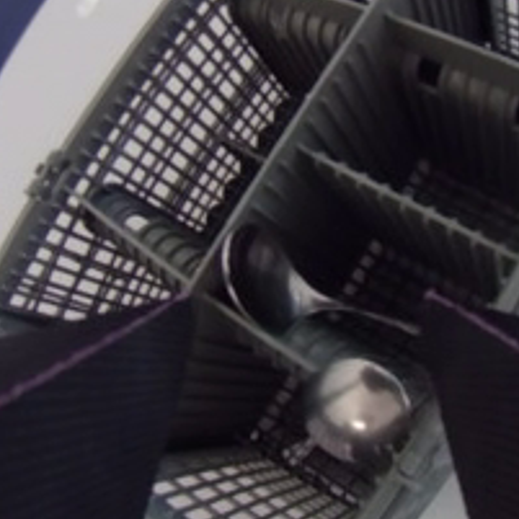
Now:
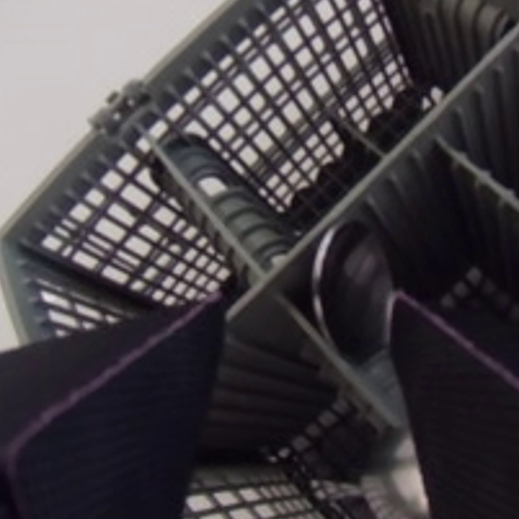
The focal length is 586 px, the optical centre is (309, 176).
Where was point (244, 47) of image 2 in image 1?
[136, 103]
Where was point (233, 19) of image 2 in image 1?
[122, 82]
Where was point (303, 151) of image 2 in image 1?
[206, 175]
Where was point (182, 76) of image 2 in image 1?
[91, 138]
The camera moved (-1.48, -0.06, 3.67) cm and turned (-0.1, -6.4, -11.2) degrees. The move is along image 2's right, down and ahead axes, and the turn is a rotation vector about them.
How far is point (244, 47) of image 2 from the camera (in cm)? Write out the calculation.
Match in image 1: (136, 103)
Lens distortion: too large to triangulate
Estimated depth ≈ 17.2 cm
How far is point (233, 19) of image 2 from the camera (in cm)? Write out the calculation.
Match in image 1: (122, 82)
Lens distortion: too large to triangulate
Estimated depth ≈ 16.3 cm
